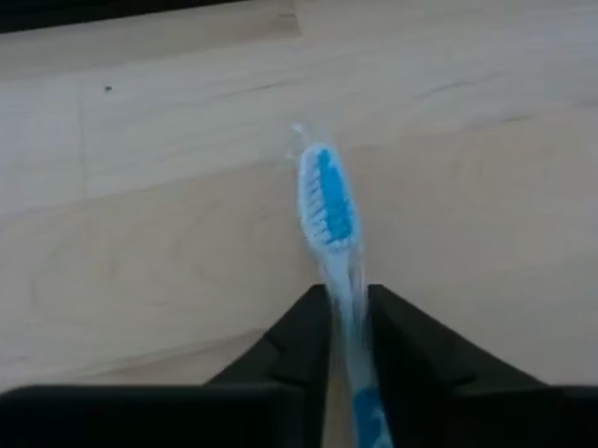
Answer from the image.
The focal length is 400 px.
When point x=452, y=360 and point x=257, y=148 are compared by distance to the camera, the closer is point x=452, y=360.
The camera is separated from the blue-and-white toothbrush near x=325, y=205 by 104 millimetres.
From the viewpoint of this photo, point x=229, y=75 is 117 millimetres away.
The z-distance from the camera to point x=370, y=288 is 101 millimetres.
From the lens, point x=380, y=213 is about 105 millimetres away.
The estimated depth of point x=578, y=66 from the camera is 119 millimetres.
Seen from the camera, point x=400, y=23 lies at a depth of 123 millimetres.
